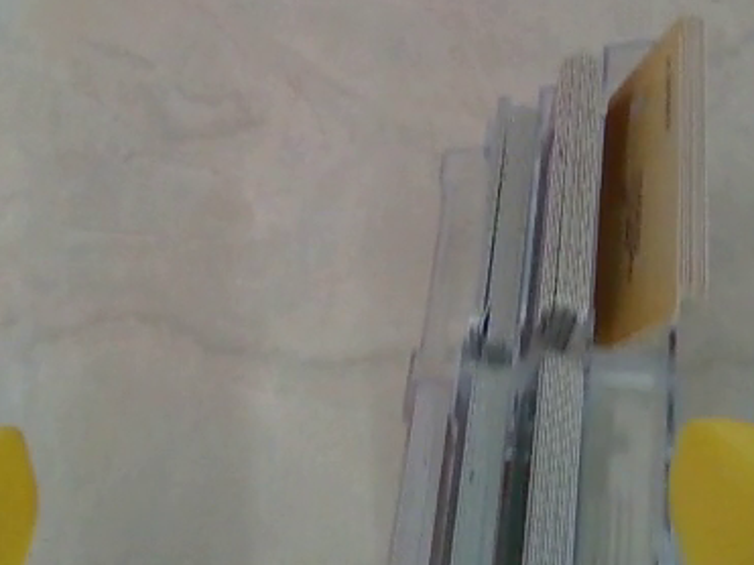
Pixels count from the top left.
The rack at (509, 488) doesn't move. Which way, right or left, does the gold card at (647, 208) need to travel in the image to reach it?
Answer: left
Relative to the gold card at (647, 208), is the rack at (509, 488) up or down in the image?
Answer: down
